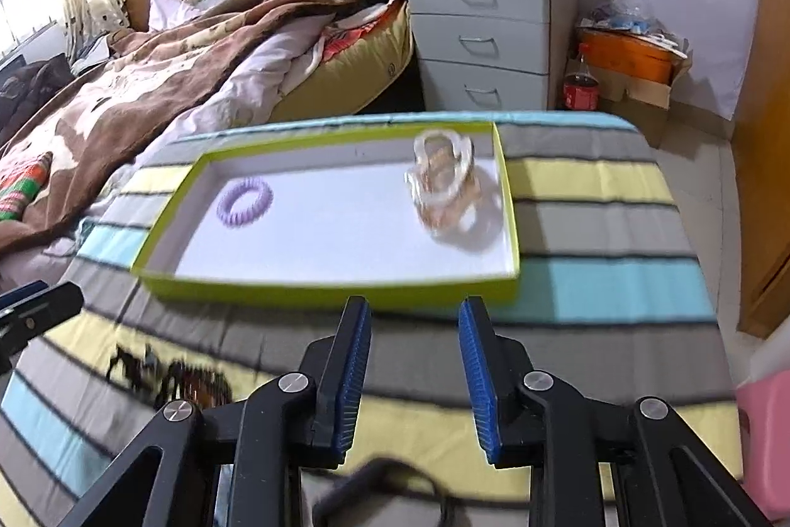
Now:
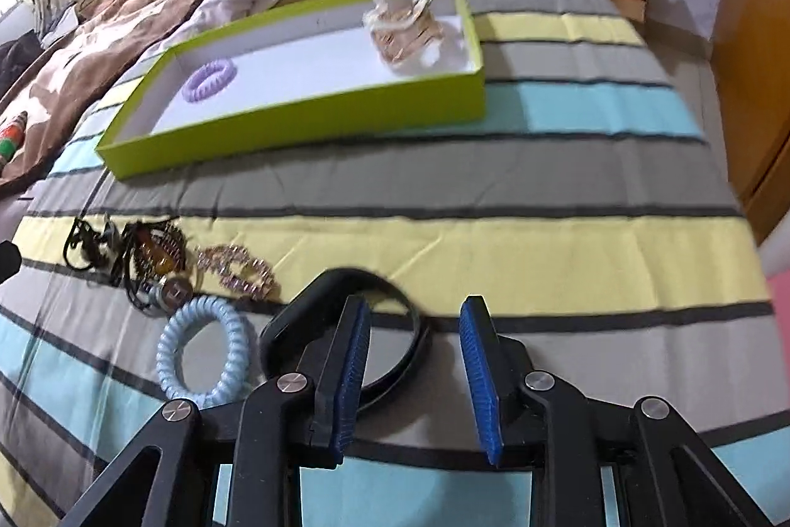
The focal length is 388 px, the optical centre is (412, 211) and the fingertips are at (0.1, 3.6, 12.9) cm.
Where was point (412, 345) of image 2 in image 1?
[437, 526]
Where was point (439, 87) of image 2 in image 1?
[477, 287]
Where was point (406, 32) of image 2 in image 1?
[447, 205]
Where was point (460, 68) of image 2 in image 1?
[498, 257]
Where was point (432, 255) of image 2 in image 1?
[459, 445]
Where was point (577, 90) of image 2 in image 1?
[605, 268]
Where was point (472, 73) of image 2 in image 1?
[510, 276]
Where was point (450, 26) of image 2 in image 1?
[487, 174]
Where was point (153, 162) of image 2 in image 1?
[192, 296]
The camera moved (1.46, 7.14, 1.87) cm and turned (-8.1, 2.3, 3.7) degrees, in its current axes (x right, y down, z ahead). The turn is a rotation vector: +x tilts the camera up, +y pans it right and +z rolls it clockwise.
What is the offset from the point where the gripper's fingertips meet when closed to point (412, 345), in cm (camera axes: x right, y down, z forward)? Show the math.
Match in image 1: (437, 526)
Lens distortion: too large to triangulate
Estimated depth ≈ 13.6 cm
Right of the camera ≈ 0.0 cm
Down from the camera ≈ 4.9 cm
From the fingertips = (right, down, depth) − fingertips = (0.0, 4.9, 13.6) − (0.1, 3.6, 12.9) = (-0.1, 1.3, 0.7) cm
Would closing now pinch that exact spot? maybe
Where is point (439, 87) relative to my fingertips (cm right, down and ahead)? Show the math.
Match in image 1: (477, 287)
Lens distortion: small
Without the rotation = (477, 287) rotated by (8.1, -2.3, -3.7) degrees = (463, 227)
Parallax in y = 227 − 87 = 140 px
Pixels from centre = 227 − 211 = 16 px
Depth = (focal length × move down − pixels from centre × move ahead) ÷ parallax = (388 × 7.14 − 16 × 1.87) ÷ 140 = (2770.32 − 29.92) ÷ 140 = 2740.4 ÷ 140 = 19.6 cm
Right of the camera ≈ 1.4 cm
Down from the camera ≈ -6.5 cm
From the fingertips = (right, down, depth) − fingertips = (1.4, -6.5, 19.6) − (0.1, 3.6, 12.9) = (1.3, -10.1, 6.7) cm
Would closing now pinch that exact spot? no
